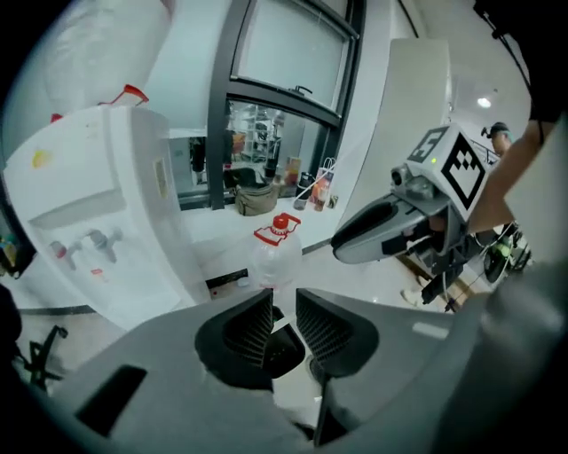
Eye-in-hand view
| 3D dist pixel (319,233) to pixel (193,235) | 35.2 inches |
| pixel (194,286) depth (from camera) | 14.3 inches |
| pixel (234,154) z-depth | 32.5 inches |
